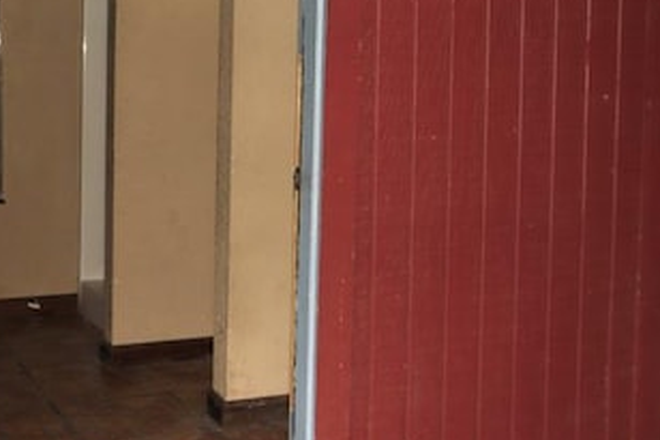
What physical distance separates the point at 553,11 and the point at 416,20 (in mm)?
427

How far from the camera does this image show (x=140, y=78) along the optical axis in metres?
4.63

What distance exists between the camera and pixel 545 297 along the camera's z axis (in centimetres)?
312

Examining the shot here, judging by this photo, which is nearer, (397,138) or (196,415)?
(397,138)

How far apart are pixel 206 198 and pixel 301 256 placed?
205cm

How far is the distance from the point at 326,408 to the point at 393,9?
1026mm

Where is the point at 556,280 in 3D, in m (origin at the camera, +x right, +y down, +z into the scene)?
(0.61, 0.16, 3.13)

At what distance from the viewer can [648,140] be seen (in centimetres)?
322

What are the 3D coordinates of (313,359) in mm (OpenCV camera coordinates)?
(-43, 349, 2818)

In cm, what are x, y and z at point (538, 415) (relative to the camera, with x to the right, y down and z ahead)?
(57, 53, 315)

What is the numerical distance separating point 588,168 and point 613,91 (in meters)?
0.23

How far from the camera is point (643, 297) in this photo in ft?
10.8

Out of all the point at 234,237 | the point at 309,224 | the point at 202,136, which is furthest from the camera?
the point at 202,136

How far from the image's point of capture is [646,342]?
3308 millimetres

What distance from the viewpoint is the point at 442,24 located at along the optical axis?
2875mm

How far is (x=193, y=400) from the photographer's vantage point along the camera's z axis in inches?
169

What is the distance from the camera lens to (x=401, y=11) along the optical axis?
9.23ft

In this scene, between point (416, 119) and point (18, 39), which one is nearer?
point (416, 119)

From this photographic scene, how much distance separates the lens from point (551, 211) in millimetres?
3093

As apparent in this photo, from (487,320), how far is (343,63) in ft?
2.68

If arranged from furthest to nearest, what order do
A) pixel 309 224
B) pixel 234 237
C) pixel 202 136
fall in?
1. pixel 202 136
2. pixel 234 237
3. pixel 309 224

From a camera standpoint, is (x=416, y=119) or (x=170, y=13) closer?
(x=416, y=119)

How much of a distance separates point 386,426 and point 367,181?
2.10 feet
